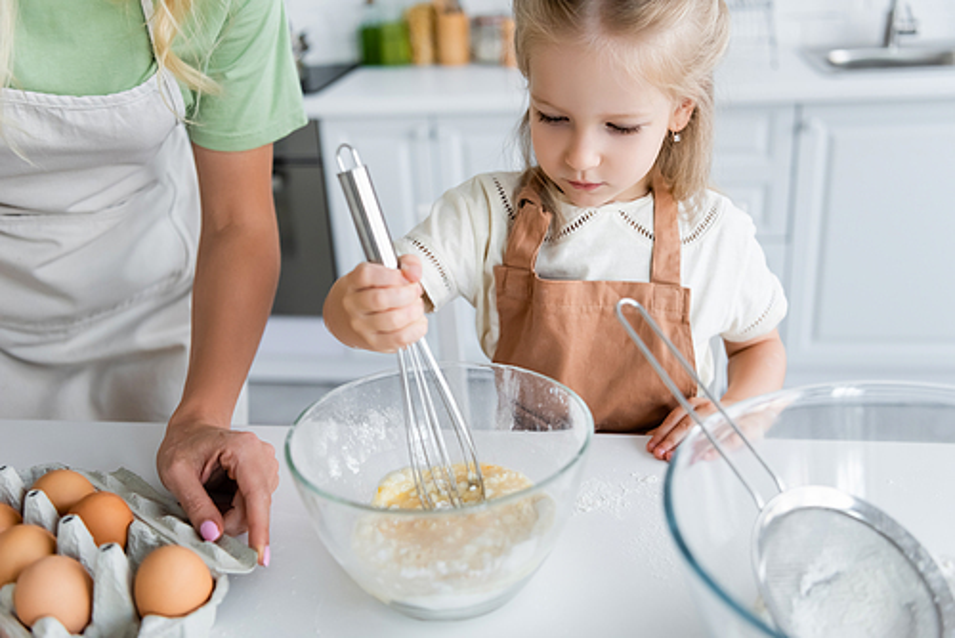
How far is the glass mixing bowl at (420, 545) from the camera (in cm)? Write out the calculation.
Opposite edges: (284, 452), (587, 452)
Real size ≈ 20.4 cm
Size in pixels = 587 - 284 = 303 px
Focal length ≈ 800 px
Distance = focal length · real size / size in pixels = 800 · 20.4 / 303 = 53.9 cm
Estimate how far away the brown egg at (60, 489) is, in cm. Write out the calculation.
Opposite edges: (47, 472), (78, 501)
Real size ≈ 3.3 cm
Size in pixels = √((78 - 47)² + (501 - 472)²) = 42 px
Distance = focal length · real size / size in pixels = 800 · 3.3 / 42 = 62.9 cm
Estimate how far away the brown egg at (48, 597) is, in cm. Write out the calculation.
Opposite edges: (13, 594), (92, 594)
Real size ≈ 4.9 cm
Size in pixels = 92 - 13 = 79 px
Distance = focal length · real size / size in pixels = 800 · 4.9 / 79 = 49.6 cm
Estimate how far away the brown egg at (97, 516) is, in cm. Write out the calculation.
Opposite edges: (83, 497), (125, 548)
Real size ≈ 4.7 cm
Size in pixels = √((125 - 83)² + (548 - 497)²) = 66 px
Distance = focal length · real size / size in pixels = 800 · 4.7 / 66 = 57.0 cm
